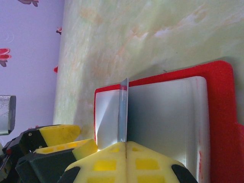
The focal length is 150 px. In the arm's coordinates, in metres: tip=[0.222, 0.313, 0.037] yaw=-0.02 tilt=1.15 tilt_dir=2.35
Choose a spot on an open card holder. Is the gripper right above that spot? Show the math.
Open card holder: at (223, 115)
Spot straight below the gripper: (149, 147)
Gap right in the image ≈ 0.050 m
Gap up in the image ≈ 0.017 m
Image right, in the arm's axes = (cos(yaw), sin(yaw)) = (cos(-0.02), sin(-0.02)) = (1.000, -0.020)
Image up, in the arm's axes = (-sin(yaw), cos(yaw)) = (0.020, 1.000)
Move = gap right × image right + gap up × image up = 0.050 × (1.000, -0.020) + 0.017 × (0.020, 1.000) = (0.050, 0.016) m
New position = tip + move = (0.222, 0.313) + (0.050, 0.016) = (0.272, 0.329) m
Length of the move = √(0.050² + 0.016²) = 0.052 m
Lined up (within 0.02 m)? 0.052 ≥ 0.02, so no
